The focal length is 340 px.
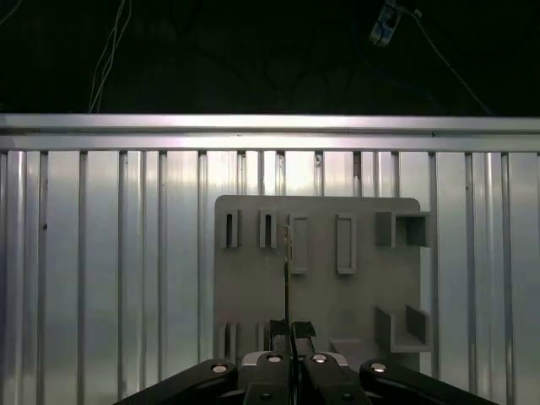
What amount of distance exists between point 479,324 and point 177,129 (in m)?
0.372

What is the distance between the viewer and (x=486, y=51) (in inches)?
48.55

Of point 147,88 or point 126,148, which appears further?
point 147,88

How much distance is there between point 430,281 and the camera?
345 mm

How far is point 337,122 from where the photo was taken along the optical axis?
1.136 feet

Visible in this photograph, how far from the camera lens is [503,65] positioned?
1.234 m

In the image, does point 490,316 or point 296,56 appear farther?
point 296,56

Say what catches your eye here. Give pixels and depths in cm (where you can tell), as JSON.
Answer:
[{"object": "memory stick", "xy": [287, 270]}, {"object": "gray holder plate", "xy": [254, 288], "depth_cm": 33.0}]

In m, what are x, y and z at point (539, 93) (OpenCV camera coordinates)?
(1.012, -0.427, 1.235)

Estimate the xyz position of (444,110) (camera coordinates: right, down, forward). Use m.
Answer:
(0.647, -0.359, 1.221)

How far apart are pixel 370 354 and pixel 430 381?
245mm

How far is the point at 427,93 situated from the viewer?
1.219m

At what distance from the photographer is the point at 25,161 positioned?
334 mm

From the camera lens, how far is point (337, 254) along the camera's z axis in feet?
1.081

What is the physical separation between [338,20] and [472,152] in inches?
41.64

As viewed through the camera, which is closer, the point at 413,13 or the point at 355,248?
the point at 355,248

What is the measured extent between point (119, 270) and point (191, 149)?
0.465 ft

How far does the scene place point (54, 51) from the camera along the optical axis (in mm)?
1185
